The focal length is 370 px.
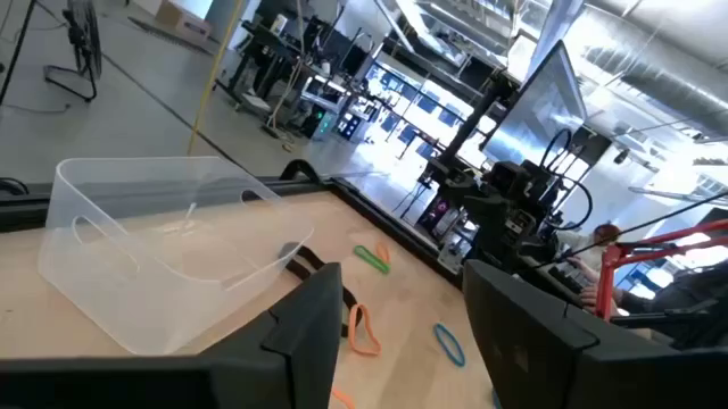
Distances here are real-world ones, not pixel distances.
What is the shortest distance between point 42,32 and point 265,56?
1843 millimetres

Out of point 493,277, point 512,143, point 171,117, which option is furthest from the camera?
point 171,117

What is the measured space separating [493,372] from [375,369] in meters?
0.324

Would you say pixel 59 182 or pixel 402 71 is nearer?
pixel 59 182

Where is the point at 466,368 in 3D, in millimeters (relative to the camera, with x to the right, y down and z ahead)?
(135, 217, 494)

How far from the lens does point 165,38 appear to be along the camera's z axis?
469.4 cm

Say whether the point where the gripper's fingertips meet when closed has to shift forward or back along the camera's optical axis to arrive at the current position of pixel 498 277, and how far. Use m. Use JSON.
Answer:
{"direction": "back", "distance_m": 0.020}

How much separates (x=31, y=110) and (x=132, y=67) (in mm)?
1576

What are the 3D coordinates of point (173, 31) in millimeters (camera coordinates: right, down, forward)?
(-2528, -2313, 4767)

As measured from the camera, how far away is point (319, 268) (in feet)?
1.591

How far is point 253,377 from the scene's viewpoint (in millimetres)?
45

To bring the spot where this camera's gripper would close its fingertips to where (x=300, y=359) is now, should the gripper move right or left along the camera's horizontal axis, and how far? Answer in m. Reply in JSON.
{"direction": "left", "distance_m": 0.022}

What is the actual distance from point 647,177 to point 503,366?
529.6cm

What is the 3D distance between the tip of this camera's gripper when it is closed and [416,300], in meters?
0.497

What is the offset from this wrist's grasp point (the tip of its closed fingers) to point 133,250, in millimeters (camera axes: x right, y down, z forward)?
(-159, 8, 123)

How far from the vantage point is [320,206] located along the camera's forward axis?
69.8cm

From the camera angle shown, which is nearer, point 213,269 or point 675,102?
point 213,269

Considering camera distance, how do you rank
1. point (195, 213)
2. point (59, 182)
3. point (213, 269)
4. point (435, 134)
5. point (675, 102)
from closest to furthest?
point (59, 182)
point (213, 269)
point (195, 213)
point (675, 102)
point (435, 134)

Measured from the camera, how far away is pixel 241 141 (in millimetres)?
3201

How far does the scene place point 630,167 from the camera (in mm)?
4305

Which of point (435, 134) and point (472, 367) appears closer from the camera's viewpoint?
point (472, 367)

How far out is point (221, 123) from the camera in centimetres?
329.3

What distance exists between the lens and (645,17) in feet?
9.650

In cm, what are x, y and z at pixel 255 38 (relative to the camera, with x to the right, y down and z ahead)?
(-115.9, -176.9, 380.6)

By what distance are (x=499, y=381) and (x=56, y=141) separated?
90.53 inches

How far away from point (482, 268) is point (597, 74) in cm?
426.9

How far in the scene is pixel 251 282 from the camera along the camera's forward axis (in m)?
0.320
